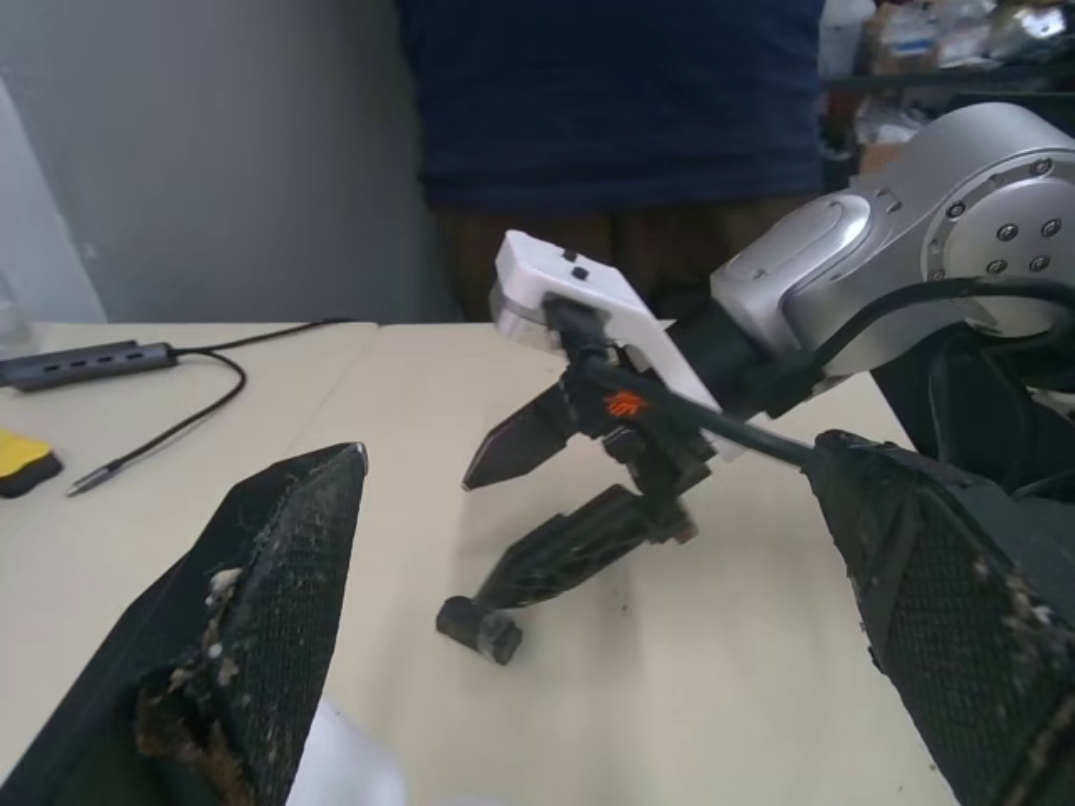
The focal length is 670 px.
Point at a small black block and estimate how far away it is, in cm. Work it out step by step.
Pixel: (479, 628)
Opposite edges: (442, 605), (517, 647)
Size in the image = √((517 − 442)² + (647 − 605)²) = 86 px
True size ≈ 3.9 cm
Distance from the camera = focal length × true size ÷ size in the image = 670 × 3.9 ÷ 86 = 30.4 cm
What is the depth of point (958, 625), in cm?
6.9
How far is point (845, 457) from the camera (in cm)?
9.3
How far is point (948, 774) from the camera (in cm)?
7.1
